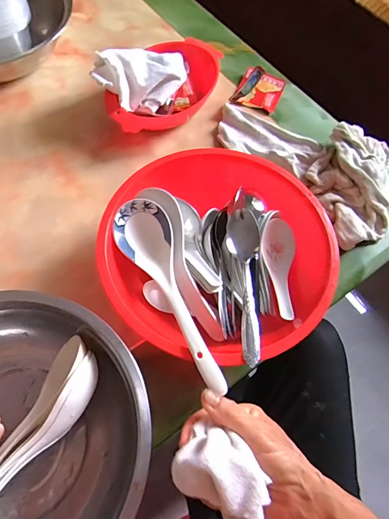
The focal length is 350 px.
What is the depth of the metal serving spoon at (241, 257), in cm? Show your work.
Opposite edges: (242, 208), (245, 363)
Actual size across the line of sight ≈ 16.0 cm
Size in pixels = √((245 - 242)² + (363 - 208)²) = 155 px
Distance = focal length · actual size / size in pixels = 350 · 16.0 / 155 = 36.1 cm
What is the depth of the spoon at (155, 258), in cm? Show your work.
Opposite edges: (143, 197), (211, 390)
Actual size across the line of sight ≈ 20.4 cm
Size in pixels = √((211 - 143)² + (390 - 197)²) = 205 px
Distance = focal length · actual size / size in pixels = 350 · 20.4 / 205 = 34.8 cm
